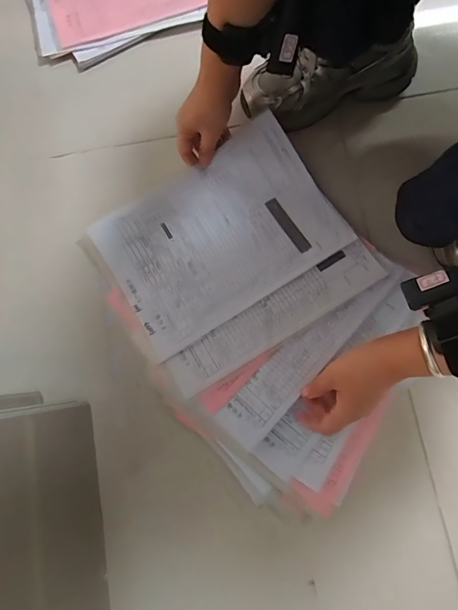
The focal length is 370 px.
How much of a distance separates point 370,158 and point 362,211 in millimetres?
86

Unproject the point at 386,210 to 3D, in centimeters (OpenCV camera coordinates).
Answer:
(21.8, -13.0, 51.5)

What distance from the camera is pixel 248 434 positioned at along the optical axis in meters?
0.44

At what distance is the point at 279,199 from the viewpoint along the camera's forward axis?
514 mm

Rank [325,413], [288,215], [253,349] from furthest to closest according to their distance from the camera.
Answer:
[288,215] → [253,349] → [325,413]

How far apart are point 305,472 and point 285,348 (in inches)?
5.71

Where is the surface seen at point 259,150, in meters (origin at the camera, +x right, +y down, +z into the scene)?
(0.042, -0.212, 0.509)

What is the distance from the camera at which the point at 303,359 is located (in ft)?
1.50

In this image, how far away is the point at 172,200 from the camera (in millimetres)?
519

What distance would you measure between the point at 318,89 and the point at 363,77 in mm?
68

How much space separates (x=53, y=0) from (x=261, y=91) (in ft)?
1.28

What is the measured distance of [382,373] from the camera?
349mm

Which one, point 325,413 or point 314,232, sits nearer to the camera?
point 325,413

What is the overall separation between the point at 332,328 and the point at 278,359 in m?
0.08

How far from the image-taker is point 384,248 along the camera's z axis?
0.51 metres

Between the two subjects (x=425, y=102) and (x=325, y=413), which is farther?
(x=425, y=102)

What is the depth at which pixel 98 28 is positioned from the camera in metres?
0.58

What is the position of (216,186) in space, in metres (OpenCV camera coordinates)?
(-0.018, -0.165, 0.522)

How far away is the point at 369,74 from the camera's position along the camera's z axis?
1.670 ft

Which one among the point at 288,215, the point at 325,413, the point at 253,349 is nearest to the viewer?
the point at 325,413

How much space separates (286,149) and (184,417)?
0.38 meters

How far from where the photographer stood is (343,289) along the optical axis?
47.9 cm
